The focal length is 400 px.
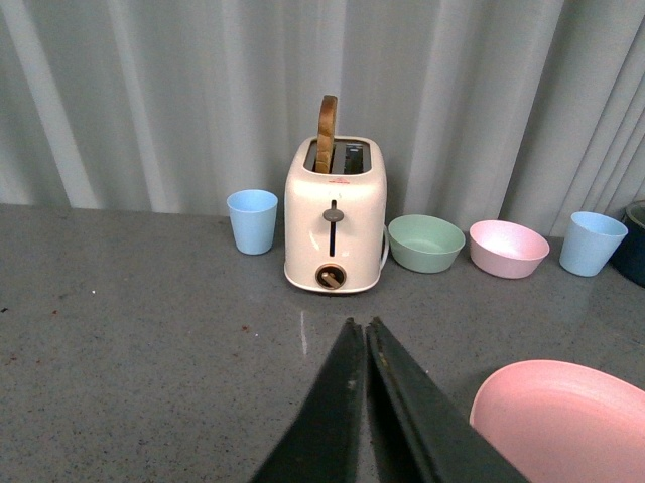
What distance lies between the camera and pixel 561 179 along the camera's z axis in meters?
0.655

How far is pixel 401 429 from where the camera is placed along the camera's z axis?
0.070 metres

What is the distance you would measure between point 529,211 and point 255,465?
0.606m

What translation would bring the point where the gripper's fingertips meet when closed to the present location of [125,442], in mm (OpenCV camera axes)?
(-190, 158, 264)

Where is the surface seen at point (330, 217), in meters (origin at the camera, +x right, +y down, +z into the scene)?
(0.009, -0.034, 0.454)

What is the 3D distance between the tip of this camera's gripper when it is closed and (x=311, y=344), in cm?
38.9

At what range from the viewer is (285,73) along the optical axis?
2.091 feet

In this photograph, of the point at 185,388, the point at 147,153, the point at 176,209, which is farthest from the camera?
the point at 176,209

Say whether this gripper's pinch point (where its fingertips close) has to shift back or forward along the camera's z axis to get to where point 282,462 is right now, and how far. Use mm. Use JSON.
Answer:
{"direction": "back", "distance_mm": 44}

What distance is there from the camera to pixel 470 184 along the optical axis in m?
0.682

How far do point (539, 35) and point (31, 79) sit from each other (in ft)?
2.462

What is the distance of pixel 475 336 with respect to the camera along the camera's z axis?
50.0cm

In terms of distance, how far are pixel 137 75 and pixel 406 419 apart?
2.225ft

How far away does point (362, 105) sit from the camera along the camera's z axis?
2.168 ft

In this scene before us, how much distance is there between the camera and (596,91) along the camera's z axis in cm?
56.8

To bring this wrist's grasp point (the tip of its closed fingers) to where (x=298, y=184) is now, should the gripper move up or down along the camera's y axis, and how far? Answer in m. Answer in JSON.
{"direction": "up", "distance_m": 0.097}

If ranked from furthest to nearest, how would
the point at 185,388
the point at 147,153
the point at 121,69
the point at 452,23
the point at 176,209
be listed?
the point at 176,209 → the point at 147,153 → the point at 121,69 → the point at 452,23 → the point at 185,388

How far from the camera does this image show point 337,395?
71 millimetres

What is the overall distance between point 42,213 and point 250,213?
0.443m

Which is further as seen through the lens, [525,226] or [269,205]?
[525,226]

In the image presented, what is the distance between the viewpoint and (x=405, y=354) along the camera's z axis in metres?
0.084

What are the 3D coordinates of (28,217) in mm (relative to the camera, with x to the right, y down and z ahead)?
(-535, -54, 726)

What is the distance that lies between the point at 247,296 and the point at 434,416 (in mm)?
503

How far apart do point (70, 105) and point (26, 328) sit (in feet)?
1.230

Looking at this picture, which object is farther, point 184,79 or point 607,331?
point 184,79

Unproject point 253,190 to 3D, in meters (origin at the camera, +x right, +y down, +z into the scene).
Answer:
(-0.112, -0.093, 0.656)
